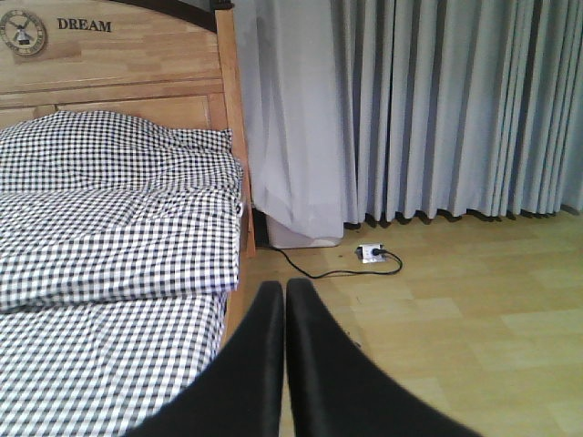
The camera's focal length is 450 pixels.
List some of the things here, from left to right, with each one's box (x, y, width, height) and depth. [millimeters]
1. wooden bed: [0, 0, 255, 339]; 1685 mm
2. black white checkered blanket: [0, 112, 242, 324]; 996 mm
3. white curtain: [235, 0, 348, 238]; 2004 mm
4. white power strip: [355, 243, 31, 20]; 1966 mm

